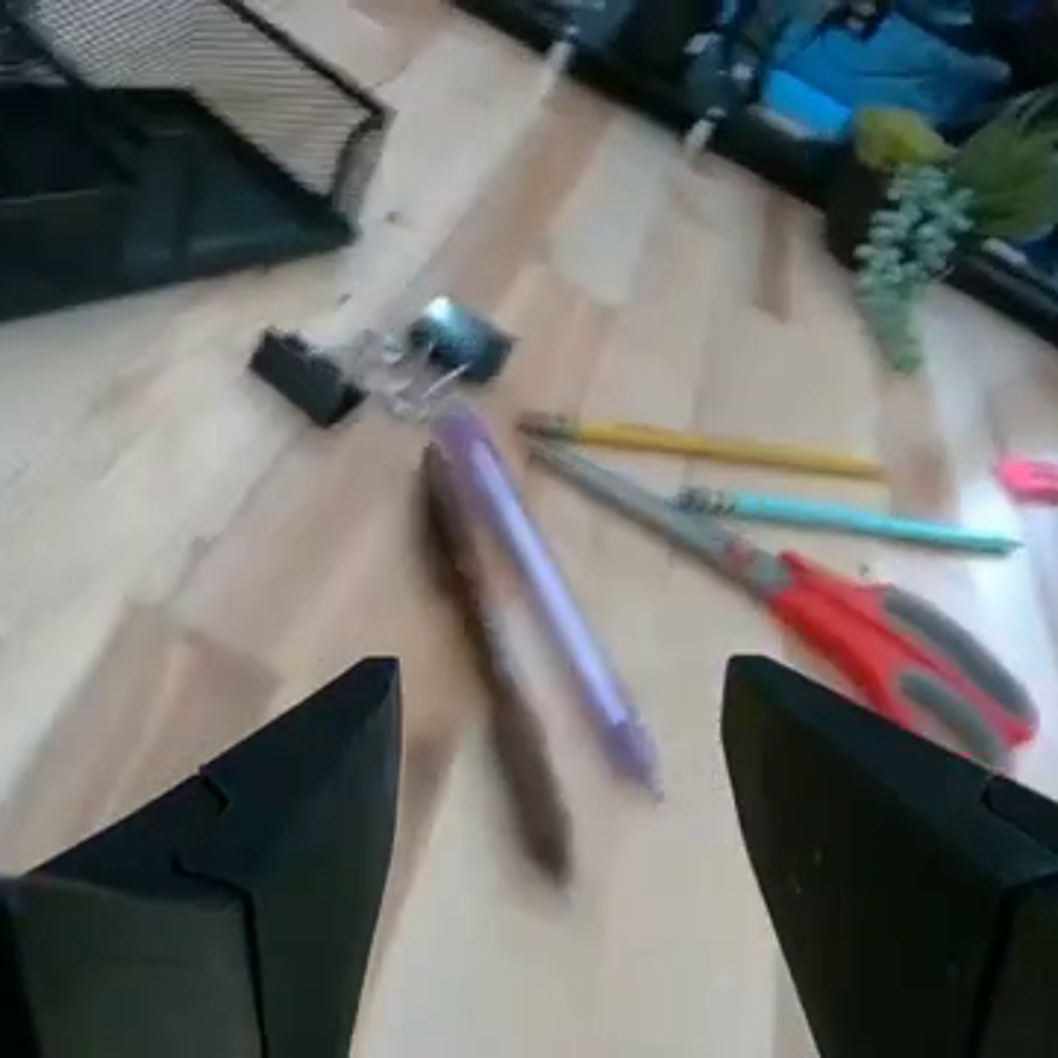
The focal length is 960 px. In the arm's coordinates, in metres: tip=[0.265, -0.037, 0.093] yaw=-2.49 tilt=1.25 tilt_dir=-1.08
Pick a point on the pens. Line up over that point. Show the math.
Pens: at (562, 606)
Where the gripper would land: (290, 1036)
Gap right in the picture ≈ 0.056 m
Gap up in the picture ≈ 0.120 m
Picture right, in the arm's axes = (cos(yaw), sin(yaw)) = (cos(-2.49), sin(-2.49)) = (-0.795, -0.606)
Picture up, in the arm's axes = (-sin(yaw), cos(yaw)) = (0.606, -0.795)
Move = gap right * picture right + gap up * picture up = 0.056 * (-0.795, -0.606) + 0.120 * (0.606, -0.795) = (0.028, -0.129) m
Goal = tip + move = (0.265, -0.037) + (0.028, -0.129) = (0.293, -0.166) m
Length of the move = sqrt(0.028^2 + (-0.129)^2) = 0.132 m
Lined up already (within 0.02 m)? 0.132 >= 0.02, so no
